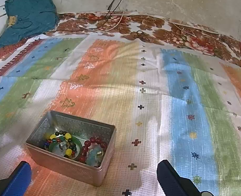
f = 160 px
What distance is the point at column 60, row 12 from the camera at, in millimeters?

about 1073 mm

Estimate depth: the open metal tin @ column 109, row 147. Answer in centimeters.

about 24.7 cm

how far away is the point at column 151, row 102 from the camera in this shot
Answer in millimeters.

about 419 mm

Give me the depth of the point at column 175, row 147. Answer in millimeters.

about 326 mm

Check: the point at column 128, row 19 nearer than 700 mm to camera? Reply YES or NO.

NO

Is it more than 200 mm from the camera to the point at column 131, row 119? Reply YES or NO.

YES

